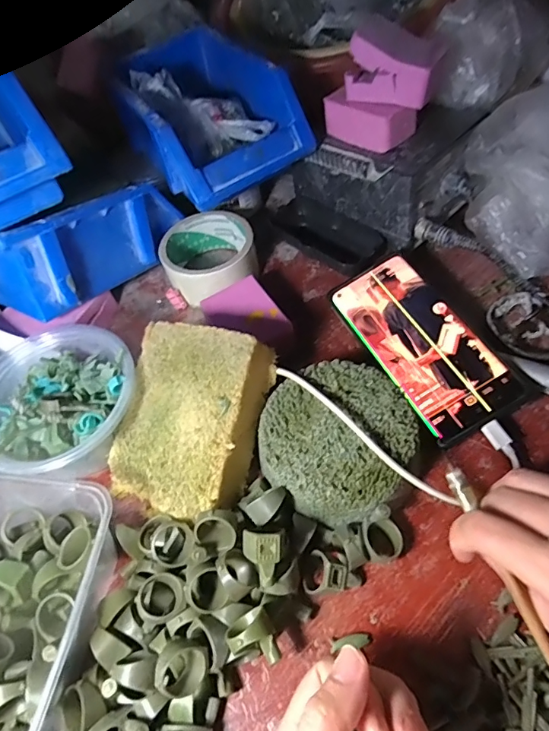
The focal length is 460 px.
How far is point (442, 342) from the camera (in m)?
0.35
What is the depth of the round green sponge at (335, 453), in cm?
30.4
